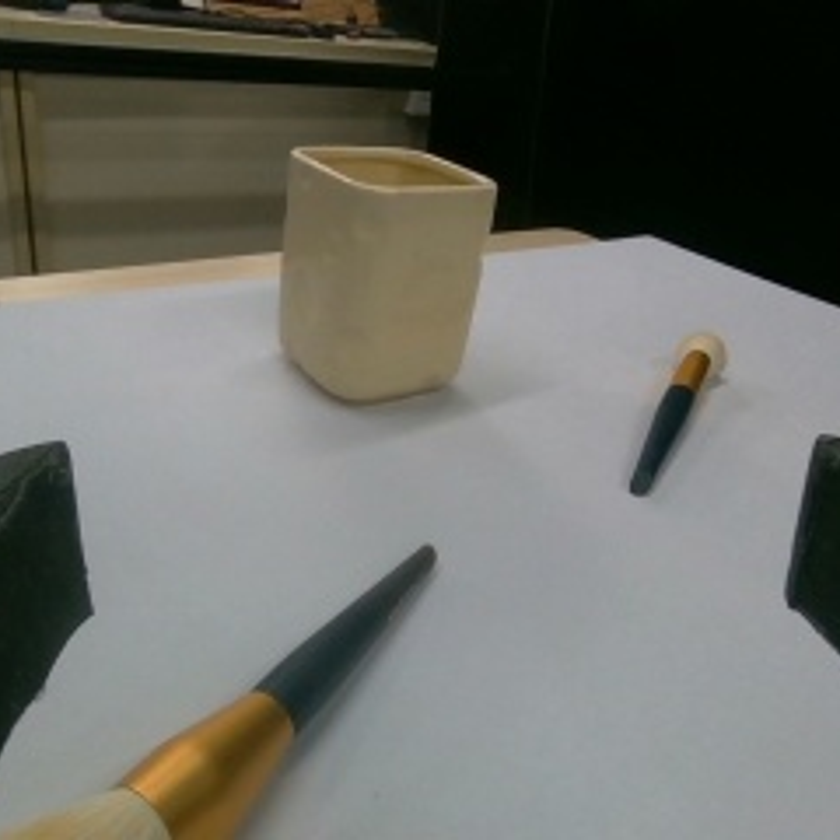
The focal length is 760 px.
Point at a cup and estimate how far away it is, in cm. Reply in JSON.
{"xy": [390, 215], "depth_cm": 32.7}
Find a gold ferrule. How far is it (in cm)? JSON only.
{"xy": [197, 778], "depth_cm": 16.6}
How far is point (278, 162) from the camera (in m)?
1.72
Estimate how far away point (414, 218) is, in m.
0.33
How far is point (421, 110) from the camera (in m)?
1.87
